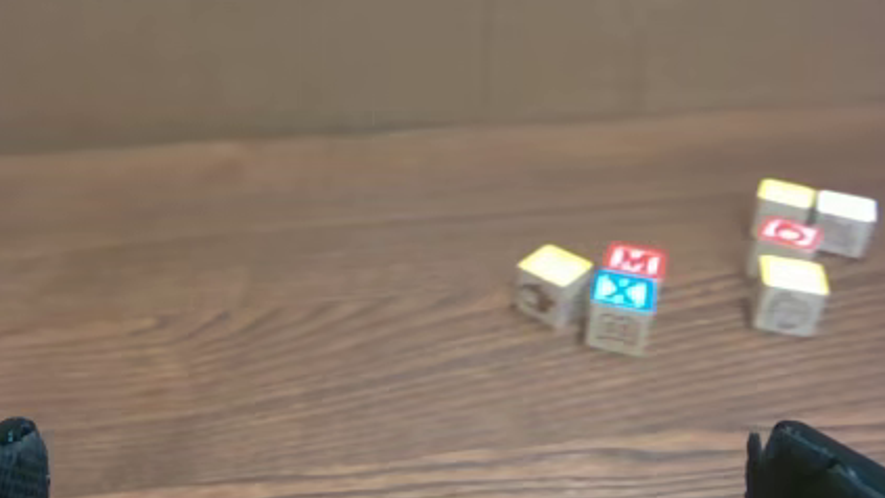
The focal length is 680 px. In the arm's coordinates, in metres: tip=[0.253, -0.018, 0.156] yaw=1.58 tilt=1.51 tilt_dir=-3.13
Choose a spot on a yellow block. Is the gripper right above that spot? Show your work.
Yellow block: at (559, 266)
Going straight down, the gripper lands: below the image
Error right in the image ≈ 0.091 m
Error up in the image ≈ 0.246 m
Image right, in the arm's axes = (cos(yaw), sin(yaw)) = (cos(1.58), sin(1.58)) = (-0.009, 1.000)
Image up, in the arm's axes = (-sin(yaw), cos(yaw)) = (-1.000, -0.009)
Move = error right · image right + error up · image up = 0.091 · (-0.009, 1.000) + 0.246 · (-1.000, -0.009) = (-0.247, 0.089) m
Goal = tip + move = (0.253, -0.018) + (-0.247, 0.089) = (0.006, 0.071) m
Length of the move = √((-0.247)² + 0.089²) = 0.263 m
Lined up (within 0.02 m)? 0.263 ≥ 0.02, so no
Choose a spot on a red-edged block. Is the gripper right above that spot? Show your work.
Red-edged block: at (628, 258)
Going straight down, the gripper lands: below the image
Error right in the image ≈ 0.131 m
Error up in the image ≈ 0.252 m
Image right, in the arm's axes = (cos(yaw), sin(yaw)) = (cos(1.58), sin(1.58)) = (-0.009, 1.000)
Image up, in the arm's axes = (-sin(yaw), cos(yaw)) = (-1.000, -0.009)
Move = error right · image right + error up · image up = 0.131 · (-0.009, 1.000) + 0.252 · (-1.000, -0.009) = (-0.253, 0.129) m
Goal = tip + move = (0.253, -0.018) + (-0.253, 0.129) = (0.000, 0.111) m
Length of the move = √((-0.253)² + 0.129²) = 0.284 m
Lined up (within 0.02 m)? 0.284 ≥ 0.02, so no
